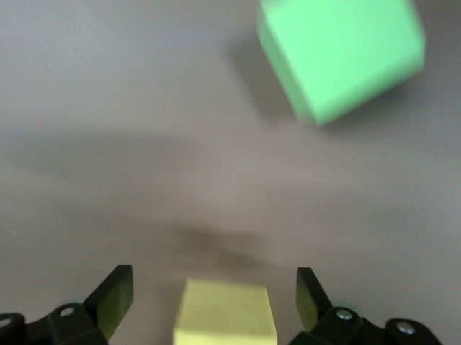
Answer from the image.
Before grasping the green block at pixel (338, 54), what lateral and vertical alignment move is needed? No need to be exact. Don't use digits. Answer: Right: six centimetres and up: twelve centimetres
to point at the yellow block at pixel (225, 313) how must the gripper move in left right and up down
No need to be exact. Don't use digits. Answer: Right: one centimetre and down: three centimetres
